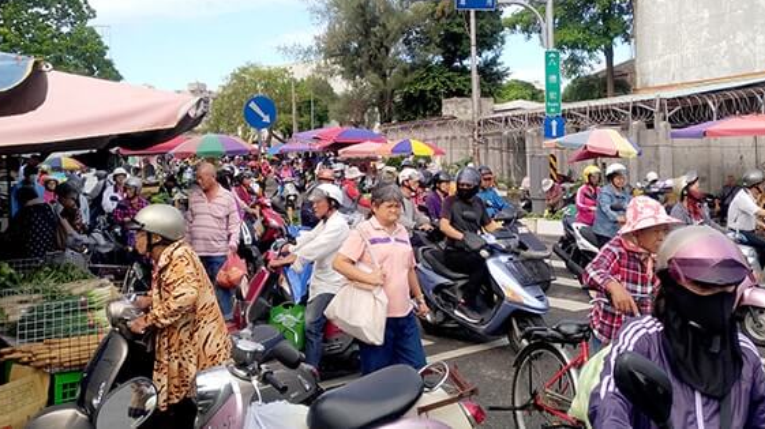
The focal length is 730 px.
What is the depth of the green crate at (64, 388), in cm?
449.2
